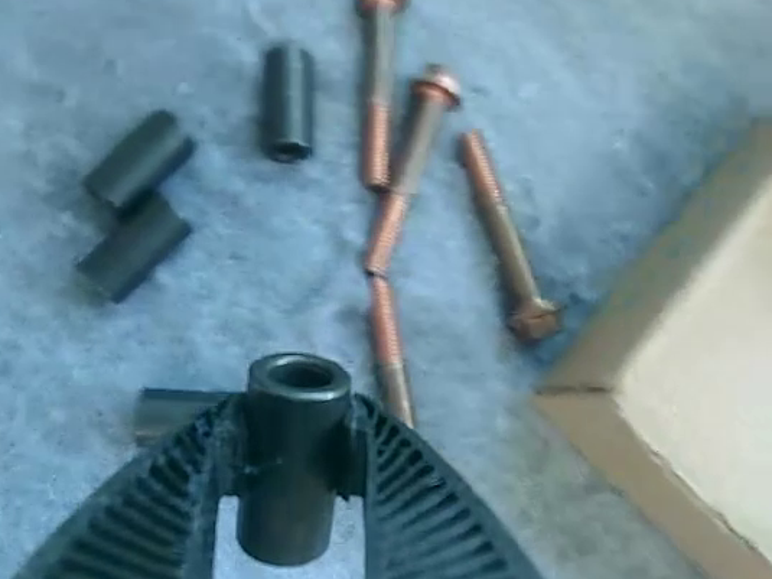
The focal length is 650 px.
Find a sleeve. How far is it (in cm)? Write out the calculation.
Pixel: (292, 501)
Endpoints: (297, 354), (297, 565)
Size in the image = 565 − 354 = 211 px
Real size ≈ 4.0 cm
Depth = focal length × real size ÷ size in the image = 650 × 4.0 ÷ 211 = 12.3 cm
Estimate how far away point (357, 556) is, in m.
0.204
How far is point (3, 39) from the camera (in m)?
0.219
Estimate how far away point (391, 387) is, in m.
0.208
